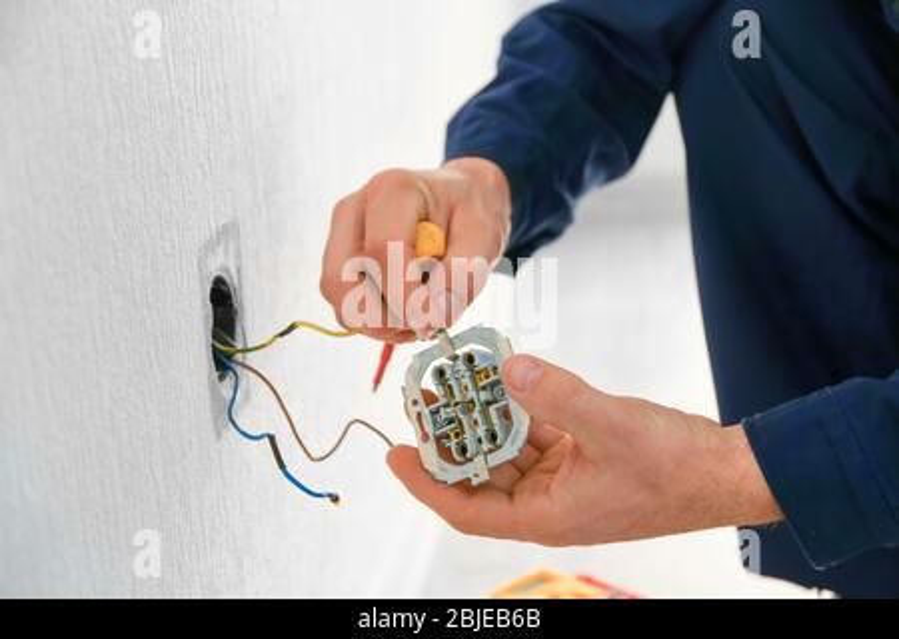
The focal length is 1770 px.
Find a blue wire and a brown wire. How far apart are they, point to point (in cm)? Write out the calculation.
Blue wire: pixel (262, 436), depth ≈ 88.8 cm
Brown wire: pixel (294, 428), depth ≈ 92.0 cm
Gap across the image ≈ 1.3 cm
Depth gap = 92.0 − 88.8 = 3.2 cm
Total distance = √(gap across the image² + depth gap²) = √(1.3² + 3.2²) = 3.5 cm
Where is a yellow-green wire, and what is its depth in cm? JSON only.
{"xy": [278, 336], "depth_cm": 83.0}
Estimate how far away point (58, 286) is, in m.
0.709
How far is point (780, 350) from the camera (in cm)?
99.0
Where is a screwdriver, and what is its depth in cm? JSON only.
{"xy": [422, 250], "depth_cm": 81.1}
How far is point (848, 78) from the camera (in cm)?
93.8
